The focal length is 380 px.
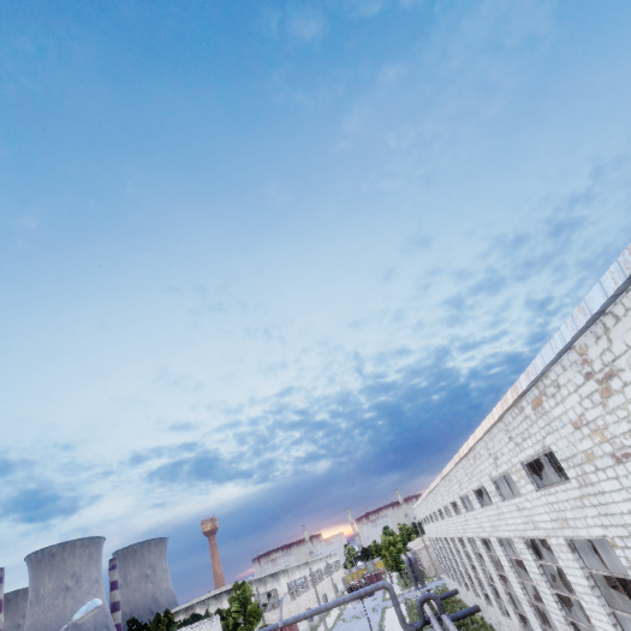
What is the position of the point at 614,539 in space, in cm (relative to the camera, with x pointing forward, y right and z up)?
(905, 761, -572)

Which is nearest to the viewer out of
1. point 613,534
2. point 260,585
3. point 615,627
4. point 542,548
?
point 613,534

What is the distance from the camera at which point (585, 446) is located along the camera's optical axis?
903 centimetres

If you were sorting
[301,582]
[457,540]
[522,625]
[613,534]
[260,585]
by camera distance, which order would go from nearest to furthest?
[613,534]
[522,625]
[457,540]
[301,582]
[260,585]

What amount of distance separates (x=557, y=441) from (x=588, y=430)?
1.74 metres

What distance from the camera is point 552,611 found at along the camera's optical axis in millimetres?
14897

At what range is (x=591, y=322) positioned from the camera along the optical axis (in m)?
7.42

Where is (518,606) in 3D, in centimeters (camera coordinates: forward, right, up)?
(2148, 1231, -1769)

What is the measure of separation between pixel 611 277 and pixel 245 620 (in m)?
48.7

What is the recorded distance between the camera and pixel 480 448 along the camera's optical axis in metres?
17.0

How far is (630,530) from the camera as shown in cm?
836

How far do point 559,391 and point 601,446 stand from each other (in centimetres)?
152

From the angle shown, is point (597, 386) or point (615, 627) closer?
point (597, 386)

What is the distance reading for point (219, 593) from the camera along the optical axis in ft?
183

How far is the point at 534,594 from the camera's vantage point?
60.1 ft

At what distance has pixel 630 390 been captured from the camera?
7082 mm

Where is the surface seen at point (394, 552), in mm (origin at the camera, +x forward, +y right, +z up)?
(66896, 14703, -43870)

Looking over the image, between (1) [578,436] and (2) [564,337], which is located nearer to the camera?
(2) [564,337]

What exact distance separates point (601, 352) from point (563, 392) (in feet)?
6.96

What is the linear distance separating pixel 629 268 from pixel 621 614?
10.9 metres

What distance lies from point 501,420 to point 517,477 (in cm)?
251

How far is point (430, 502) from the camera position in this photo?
38260 millimetres

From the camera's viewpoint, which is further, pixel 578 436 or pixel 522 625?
pixel 522 625
